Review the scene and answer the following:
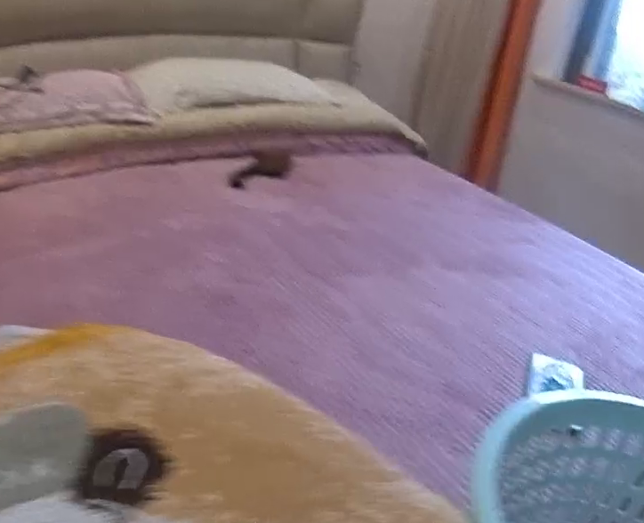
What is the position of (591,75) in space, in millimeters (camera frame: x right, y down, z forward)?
(1077, -857, 2063)

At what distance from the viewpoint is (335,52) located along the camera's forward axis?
232.8 centimetres

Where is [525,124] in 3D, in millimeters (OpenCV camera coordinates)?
(849, -635, 2250)

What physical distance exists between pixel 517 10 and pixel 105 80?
1.649 metres

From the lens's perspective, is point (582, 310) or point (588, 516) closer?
point (588, 516)

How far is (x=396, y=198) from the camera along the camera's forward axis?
1.407m

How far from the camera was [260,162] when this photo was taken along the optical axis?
1.552 metres

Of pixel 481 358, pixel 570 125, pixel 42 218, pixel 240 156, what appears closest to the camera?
pixel 481 358

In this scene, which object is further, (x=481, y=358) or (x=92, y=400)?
(x=481, y=358)

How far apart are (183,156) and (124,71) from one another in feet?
1.880

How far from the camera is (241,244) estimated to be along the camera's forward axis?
1.012 metres

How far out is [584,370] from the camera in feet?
2.412

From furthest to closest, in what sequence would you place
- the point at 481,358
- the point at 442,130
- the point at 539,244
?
the point at 442,130
the point at 539,244
the point at 481,358

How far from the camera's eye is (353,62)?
2.425 metres

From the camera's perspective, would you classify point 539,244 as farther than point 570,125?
No

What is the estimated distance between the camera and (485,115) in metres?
2.320

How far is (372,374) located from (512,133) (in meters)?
1.952

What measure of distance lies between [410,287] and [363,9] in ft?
6.062

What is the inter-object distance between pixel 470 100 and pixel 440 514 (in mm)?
2343

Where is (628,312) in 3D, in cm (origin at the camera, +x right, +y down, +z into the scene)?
(60.2, 8.4, 96.3)

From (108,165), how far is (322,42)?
1.246 meters

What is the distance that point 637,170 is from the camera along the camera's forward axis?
5.860 feet

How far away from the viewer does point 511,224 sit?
135.9 centimetres
